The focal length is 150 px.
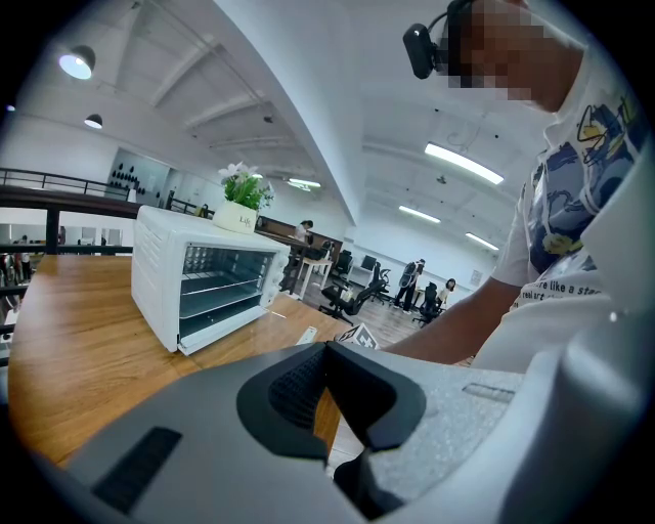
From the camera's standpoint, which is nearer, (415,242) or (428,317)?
(428,317)

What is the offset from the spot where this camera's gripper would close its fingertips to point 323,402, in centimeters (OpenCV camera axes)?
(-1.2, 30.3, 20.4)

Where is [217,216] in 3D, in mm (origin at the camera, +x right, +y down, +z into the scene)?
(-300, -129, 371)

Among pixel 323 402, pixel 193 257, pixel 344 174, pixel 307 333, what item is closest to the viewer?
pixel 323 402

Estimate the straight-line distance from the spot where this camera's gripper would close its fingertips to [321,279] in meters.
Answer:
3.841

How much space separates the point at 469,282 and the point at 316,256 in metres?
5.751

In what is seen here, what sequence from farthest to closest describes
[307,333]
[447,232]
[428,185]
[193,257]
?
[447,232] → [428,185] → [307,333] → [193,257]

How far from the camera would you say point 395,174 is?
3.483 meters

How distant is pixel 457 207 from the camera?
345.2 cm

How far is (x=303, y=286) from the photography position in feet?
9.169

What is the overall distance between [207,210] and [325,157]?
3457 mm

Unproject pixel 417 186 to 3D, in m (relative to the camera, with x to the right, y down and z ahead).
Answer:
(2.450, -2.040, 3.560)

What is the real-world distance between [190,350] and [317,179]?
5.320 m

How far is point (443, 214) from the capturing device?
416.5 cm

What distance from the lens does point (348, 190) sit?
3298 mm

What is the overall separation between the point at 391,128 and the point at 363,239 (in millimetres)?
3438

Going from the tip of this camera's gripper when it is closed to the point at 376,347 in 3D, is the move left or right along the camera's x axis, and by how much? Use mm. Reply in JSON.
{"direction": "right", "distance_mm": 99}

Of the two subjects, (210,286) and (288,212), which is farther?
(288,212)

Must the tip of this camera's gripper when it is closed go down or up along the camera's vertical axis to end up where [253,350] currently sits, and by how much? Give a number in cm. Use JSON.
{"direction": "down", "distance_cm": 20.4}

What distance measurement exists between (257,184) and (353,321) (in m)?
2.730

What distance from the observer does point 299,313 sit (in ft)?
2.301

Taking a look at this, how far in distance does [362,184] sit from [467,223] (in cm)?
363.3

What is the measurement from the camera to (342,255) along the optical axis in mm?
4989

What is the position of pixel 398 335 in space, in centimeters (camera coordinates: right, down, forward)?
(143.2, 142.4, 271.4)

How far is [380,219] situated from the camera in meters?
5.104

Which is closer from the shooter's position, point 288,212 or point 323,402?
point 323,402

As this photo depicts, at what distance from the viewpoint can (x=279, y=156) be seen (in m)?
3.941
